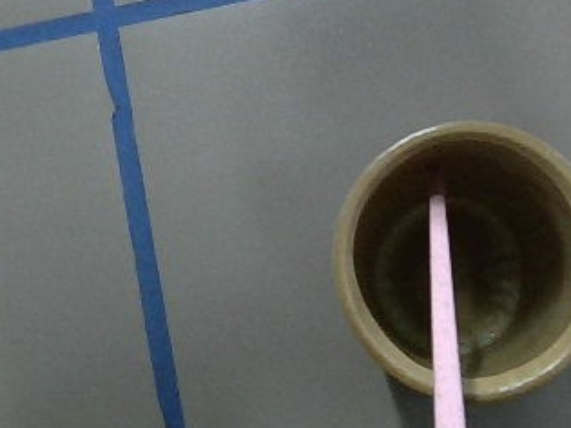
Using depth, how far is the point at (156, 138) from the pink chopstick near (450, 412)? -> 24.6 cm
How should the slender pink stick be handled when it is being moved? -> It should be grasped gently and lifted in line with its length, so that it does not bend or tip the container.
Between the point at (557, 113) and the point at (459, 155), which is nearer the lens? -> The point at (459, 155)
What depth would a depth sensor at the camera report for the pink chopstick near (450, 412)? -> 18.1 cm
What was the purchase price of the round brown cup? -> The price of the cup cannot be determined from the photo.
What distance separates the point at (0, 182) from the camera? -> 40.1 cm
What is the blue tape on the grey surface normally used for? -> Marking or masking surfaces
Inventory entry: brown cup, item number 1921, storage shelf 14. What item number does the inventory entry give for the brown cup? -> The inventory entry gives the item number as 1921.
